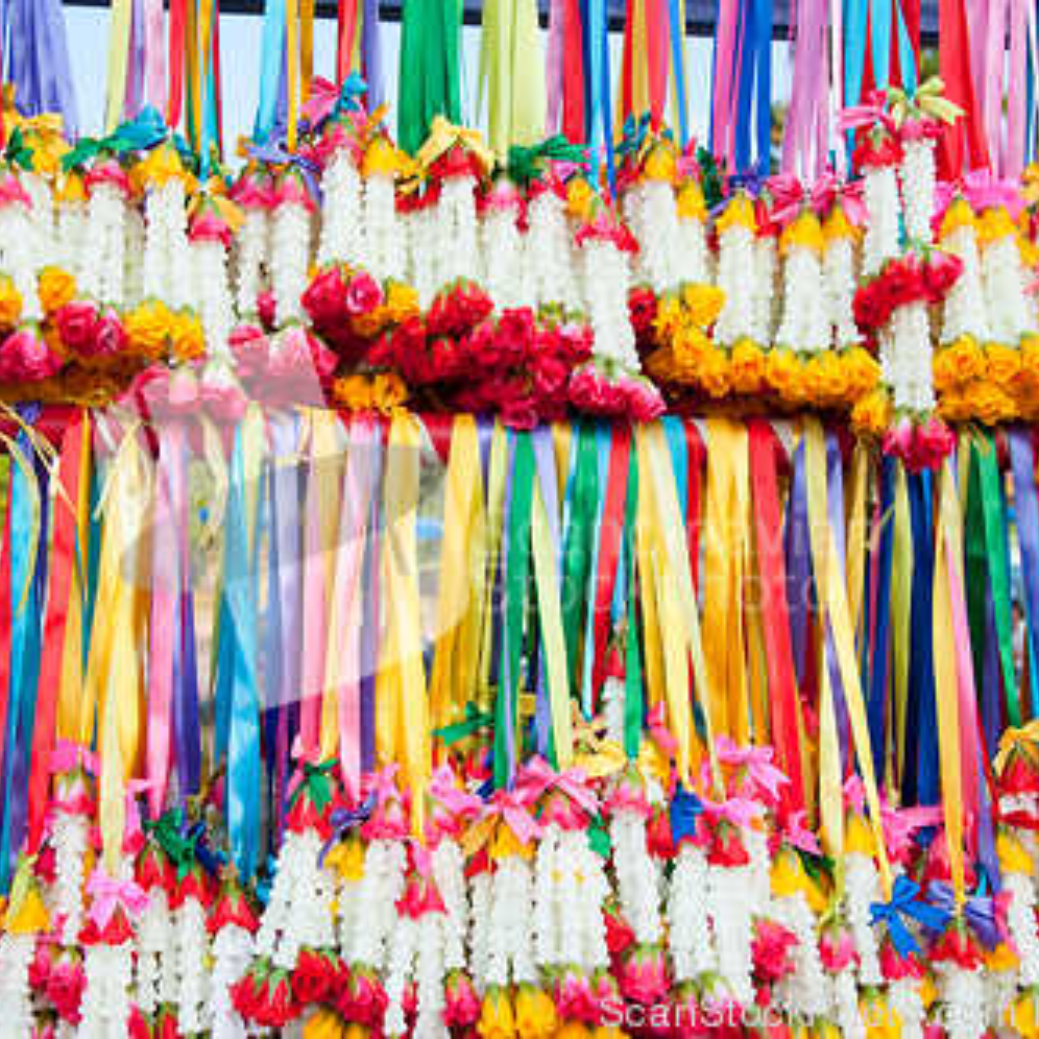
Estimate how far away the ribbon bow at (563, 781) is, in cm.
78.9
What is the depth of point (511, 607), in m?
0.860
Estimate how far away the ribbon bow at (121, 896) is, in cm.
75.4
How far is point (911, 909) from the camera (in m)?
0.825
